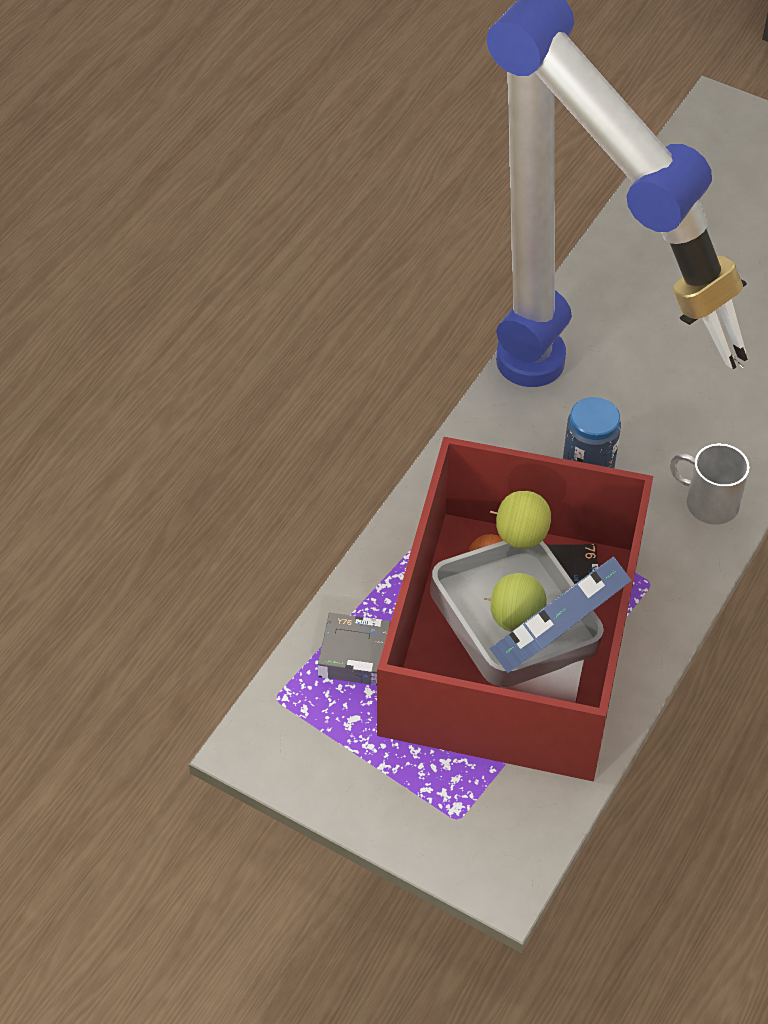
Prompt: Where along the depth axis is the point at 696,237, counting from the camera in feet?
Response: 8.7 feet

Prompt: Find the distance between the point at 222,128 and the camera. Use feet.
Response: 14.1 feet

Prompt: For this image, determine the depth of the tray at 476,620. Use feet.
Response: 8.8 feet

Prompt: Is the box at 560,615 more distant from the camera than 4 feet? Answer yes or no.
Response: Yes

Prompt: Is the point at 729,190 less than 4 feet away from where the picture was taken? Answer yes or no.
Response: No

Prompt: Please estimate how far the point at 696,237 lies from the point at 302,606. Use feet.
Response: 3.9 feet

